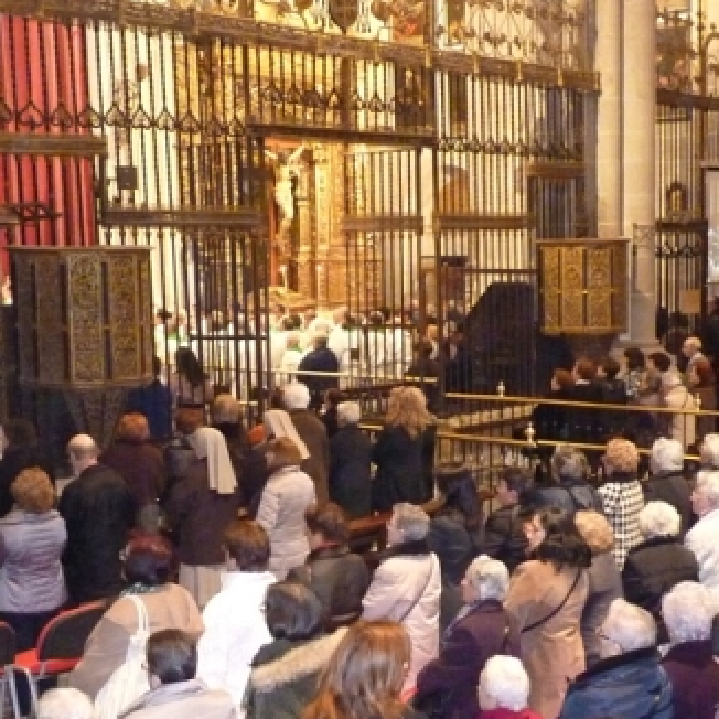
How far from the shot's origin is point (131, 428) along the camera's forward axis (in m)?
8.80

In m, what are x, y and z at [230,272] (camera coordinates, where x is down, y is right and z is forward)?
(-0.68, -1.01, 11.57)

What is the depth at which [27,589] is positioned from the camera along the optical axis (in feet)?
24.4

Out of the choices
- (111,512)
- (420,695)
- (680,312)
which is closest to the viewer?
(420,695)

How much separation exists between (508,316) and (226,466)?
622 cm

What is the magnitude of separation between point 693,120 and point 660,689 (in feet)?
47.9

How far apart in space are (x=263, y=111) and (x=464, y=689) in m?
7.98

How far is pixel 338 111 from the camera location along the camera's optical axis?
1320cm

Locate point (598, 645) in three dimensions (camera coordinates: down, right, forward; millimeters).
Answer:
(1247, 1045, 6248)

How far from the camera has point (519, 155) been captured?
580 inches

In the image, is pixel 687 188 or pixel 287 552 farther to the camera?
pixel 687 188

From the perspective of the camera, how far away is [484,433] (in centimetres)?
1350

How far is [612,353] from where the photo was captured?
605 inches

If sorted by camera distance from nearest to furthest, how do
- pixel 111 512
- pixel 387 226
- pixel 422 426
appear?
pixel 111 512, pixel 422 426, pixel 387 226

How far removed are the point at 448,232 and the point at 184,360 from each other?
4.73m

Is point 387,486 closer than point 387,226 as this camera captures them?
Yes

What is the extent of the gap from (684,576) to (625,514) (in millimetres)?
1308

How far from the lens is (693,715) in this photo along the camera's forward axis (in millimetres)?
4582

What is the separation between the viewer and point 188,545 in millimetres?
8593

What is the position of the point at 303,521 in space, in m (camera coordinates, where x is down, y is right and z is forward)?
(0.92, -0.32, 8.22)

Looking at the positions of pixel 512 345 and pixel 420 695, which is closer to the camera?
pixel 420 695

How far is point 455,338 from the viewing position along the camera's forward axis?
1398cm

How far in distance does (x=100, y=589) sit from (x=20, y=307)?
2.58m
